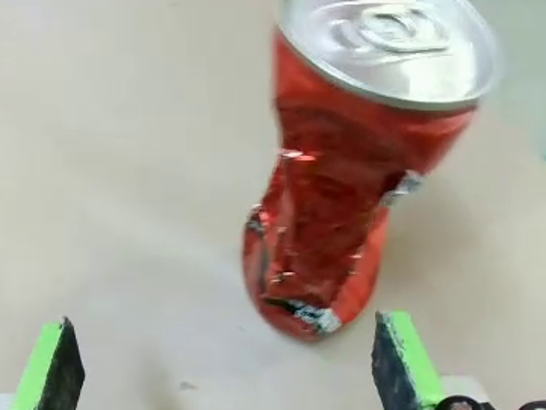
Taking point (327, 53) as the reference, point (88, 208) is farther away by 13.2 cm.
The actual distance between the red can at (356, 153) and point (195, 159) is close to 13.8 cm.
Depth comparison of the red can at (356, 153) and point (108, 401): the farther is point (108, 401).
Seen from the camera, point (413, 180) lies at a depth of 12.1 cm.
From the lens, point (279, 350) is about 20.8 cm away.
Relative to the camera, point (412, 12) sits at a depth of 12.0 cm.
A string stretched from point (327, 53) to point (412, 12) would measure 3.0 cm.
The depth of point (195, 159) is 24.3 cm.
